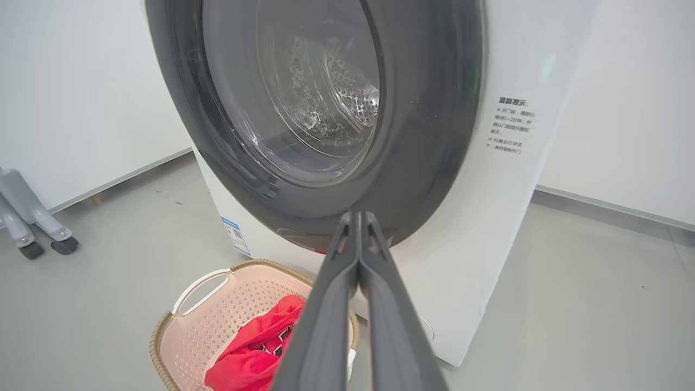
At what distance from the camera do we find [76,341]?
21.78 inches

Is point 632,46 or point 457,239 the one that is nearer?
point 457,239

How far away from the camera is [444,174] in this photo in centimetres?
24.0

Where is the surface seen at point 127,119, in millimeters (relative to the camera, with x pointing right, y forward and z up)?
(-853, 1037, 286)

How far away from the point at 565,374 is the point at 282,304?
527 millimetres

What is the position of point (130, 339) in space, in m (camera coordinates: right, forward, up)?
(-0.458, 0.556, -0.318)

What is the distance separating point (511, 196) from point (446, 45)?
15.6 cm

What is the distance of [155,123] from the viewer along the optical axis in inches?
44.29

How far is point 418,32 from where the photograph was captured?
0.199m

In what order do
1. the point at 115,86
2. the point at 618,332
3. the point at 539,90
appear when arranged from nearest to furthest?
the point at 539,90 → the point at 618,332 → the point at 115,86

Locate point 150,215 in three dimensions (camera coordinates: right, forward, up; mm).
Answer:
(-713, 973, -85)

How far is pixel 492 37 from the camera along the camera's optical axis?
204 mm

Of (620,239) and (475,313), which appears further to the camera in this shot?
(620,239)

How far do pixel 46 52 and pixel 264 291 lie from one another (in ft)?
3.395

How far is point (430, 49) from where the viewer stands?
199 mm

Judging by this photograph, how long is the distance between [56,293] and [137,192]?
0.535 meters

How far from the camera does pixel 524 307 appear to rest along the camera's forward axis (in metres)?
0.576

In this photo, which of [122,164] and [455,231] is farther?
[122,164]

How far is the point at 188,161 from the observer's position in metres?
1.365

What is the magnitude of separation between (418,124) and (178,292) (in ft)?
2.353

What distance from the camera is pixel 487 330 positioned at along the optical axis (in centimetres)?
53.5

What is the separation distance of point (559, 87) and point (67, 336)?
0.954 meters

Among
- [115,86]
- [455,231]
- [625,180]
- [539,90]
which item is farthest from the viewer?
[115,86]
